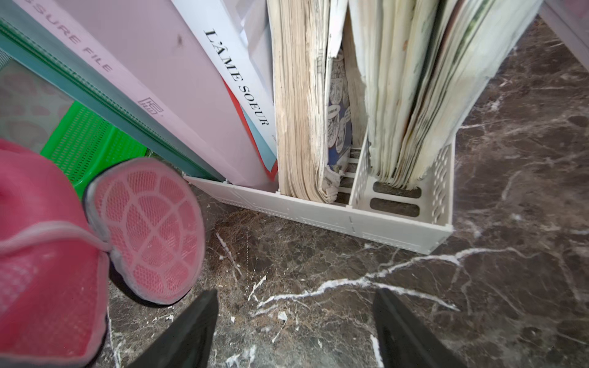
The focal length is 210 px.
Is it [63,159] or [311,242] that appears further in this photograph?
[63,159]

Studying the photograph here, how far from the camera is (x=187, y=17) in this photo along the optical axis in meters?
0.15

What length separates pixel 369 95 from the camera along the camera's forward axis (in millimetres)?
171

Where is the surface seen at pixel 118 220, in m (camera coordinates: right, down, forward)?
(-0.147, 0.028, 0.175)

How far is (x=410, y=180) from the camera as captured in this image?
249mm

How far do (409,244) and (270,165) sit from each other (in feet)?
0.64

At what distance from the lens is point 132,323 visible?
1.093 ft

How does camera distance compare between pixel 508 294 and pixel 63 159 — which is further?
pixel 63 159

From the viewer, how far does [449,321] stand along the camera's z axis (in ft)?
0.69

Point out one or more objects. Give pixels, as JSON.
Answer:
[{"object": "bag", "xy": [48, 255]}]

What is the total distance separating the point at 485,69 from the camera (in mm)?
125

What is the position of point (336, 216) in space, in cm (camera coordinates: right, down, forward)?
(4.8, 3.2, 22.6)

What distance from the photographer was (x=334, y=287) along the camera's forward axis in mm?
257

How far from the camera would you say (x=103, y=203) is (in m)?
0.17

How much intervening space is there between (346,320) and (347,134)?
209mm

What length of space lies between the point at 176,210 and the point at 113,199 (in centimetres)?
6.0

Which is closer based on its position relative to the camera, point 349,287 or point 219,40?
point 219,40

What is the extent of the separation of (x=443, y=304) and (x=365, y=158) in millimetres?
166
